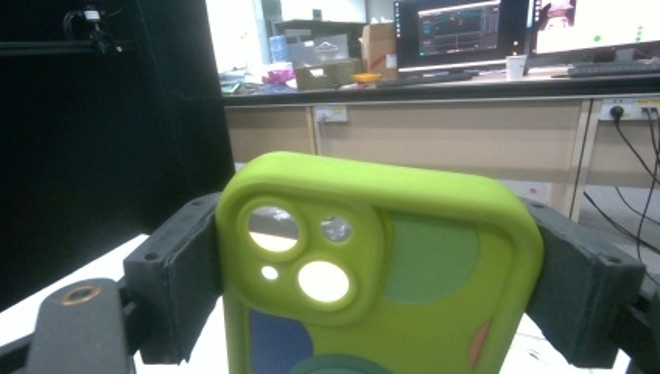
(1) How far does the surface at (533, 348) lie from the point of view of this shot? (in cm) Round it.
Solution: 31 centimetres
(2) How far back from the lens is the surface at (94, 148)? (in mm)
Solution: 1231 millimetres
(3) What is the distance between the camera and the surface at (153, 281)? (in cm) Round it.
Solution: 7 centimetres
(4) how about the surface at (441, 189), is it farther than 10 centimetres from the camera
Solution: no
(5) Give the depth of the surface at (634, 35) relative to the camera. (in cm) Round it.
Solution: 139 centimetres
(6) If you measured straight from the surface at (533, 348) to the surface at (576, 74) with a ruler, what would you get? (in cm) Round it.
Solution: 120 centimetres
